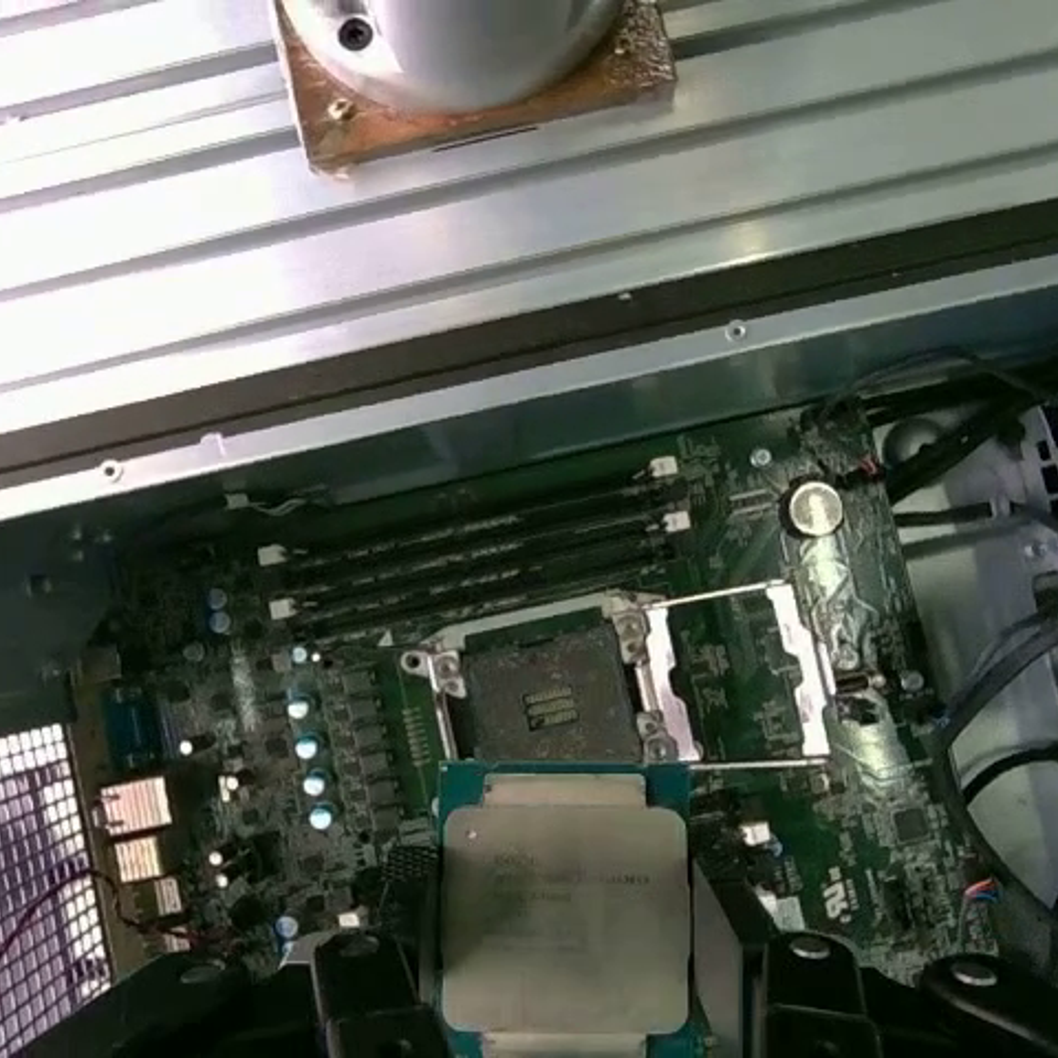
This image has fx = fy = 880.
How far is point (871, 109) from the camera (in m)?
0.36
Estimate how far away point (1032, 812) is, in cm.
33.6
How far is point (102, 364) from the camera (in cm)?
36.0
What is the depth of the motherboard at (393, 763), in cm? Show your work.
Real span: about 30.2 cm
Edges: (101, 807), (929, 684)
Span in pixels = sqrt((929 - 101)^2 + (807 - 684)^2) = 837 px
Distance = focal length * real span / span in pixels = 880 * 30.2 / 837 = 31.8 cm
